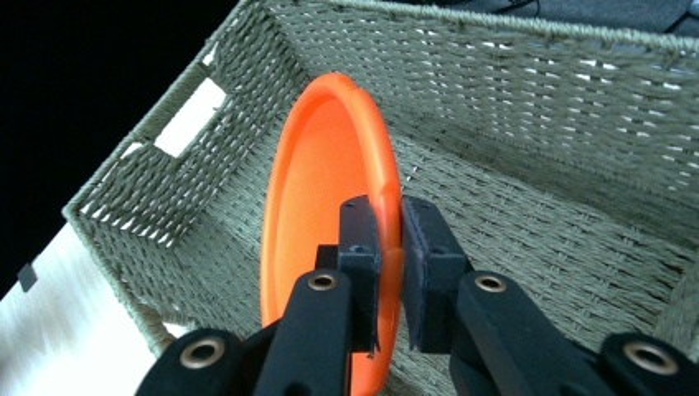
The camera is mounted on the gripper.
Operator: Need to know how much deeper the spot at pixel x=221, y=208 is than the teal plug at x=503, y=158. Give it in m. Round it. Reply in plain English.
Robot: There isn't a teal plug in this view.
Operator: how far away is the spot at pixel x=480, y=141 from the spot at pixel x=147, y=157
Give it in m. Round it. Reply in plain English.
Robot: Taking depth into account, the spot at pixel x=147, y=157 and the spot at pixel x=480, y=141 are 0.29 m apart.
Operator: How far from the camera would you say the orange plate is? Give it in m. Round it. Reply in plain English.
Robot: From the lens, the orange plate is about 0.21 m away.
